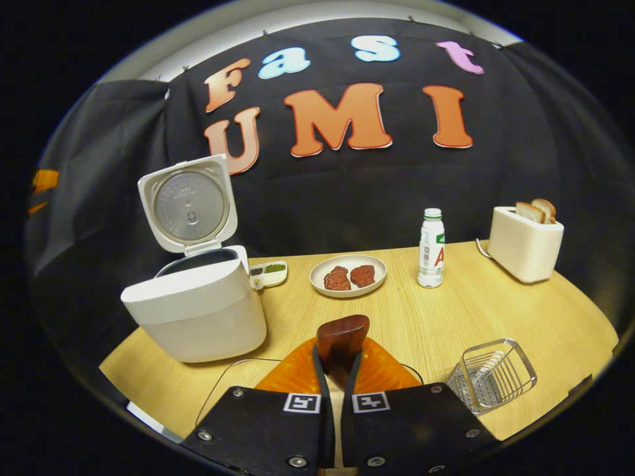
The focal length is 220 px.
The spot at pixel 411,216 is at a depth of 71.6 cm.
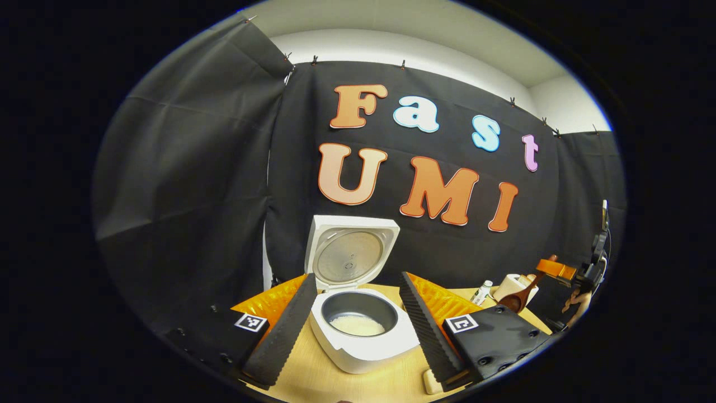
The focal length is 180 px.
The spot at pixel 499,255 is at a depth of 72.7 cm.
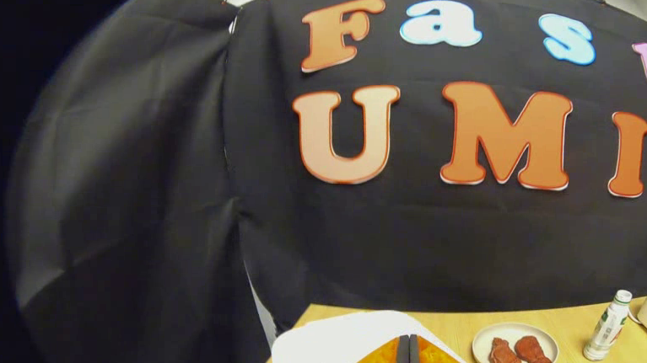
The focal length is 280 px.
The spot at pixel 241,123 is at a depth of 92.1 cm.
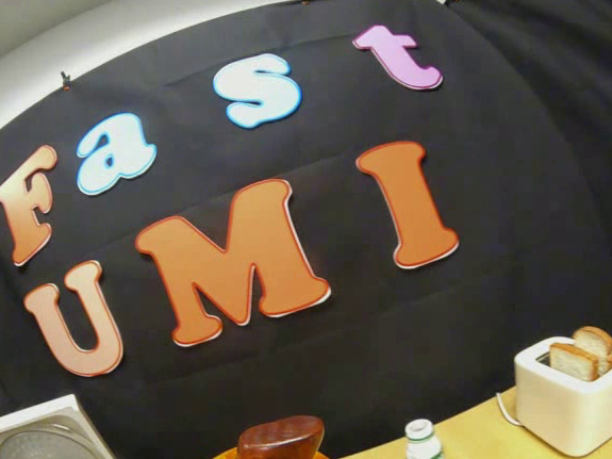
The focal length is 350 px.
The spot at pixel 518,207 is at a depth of 73.1 cm.
